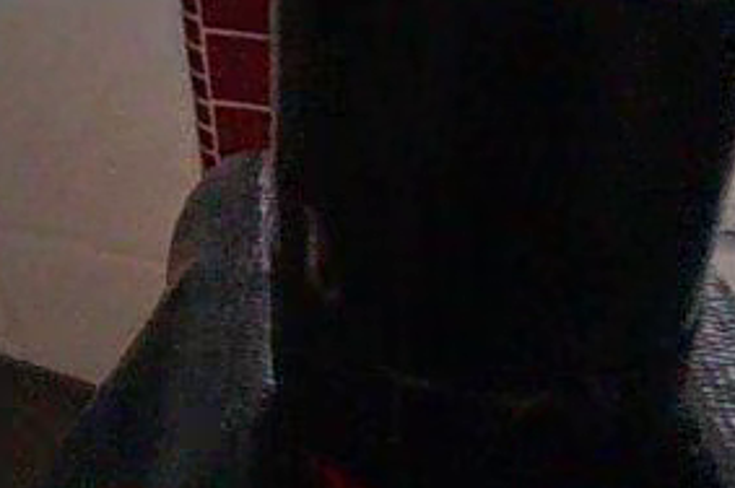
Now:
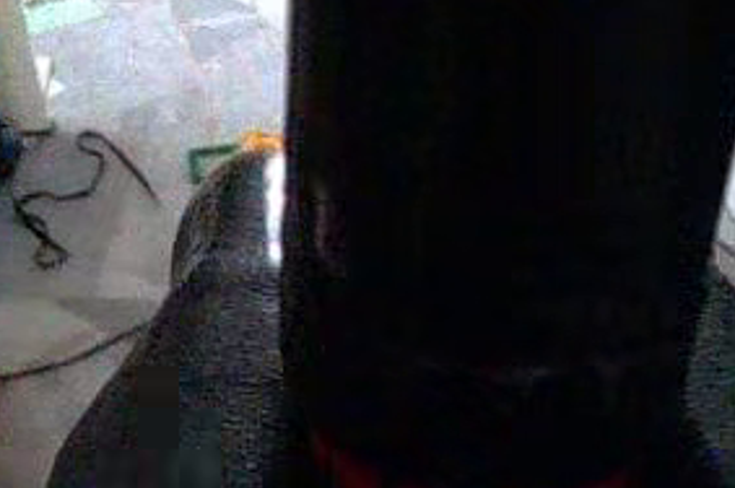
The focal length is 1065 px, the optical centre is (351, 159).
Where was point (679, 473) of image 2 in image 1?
on the gripper
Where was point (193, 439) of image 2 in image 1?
on the gripper
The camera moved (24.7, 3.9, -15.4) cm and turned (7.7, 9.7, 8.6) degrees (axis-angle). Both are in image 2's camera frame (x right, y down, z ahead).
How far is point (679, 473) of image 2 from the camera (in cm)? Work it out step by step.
Match in image 1: it moves with the camera, so can't triangulate
Depth ≈ 5.9 cm
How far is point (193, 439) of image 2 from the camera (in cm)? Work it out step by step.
Match in image 1: it moves with the camera, so can't triangulate
Depth ≈ 5.9 cm
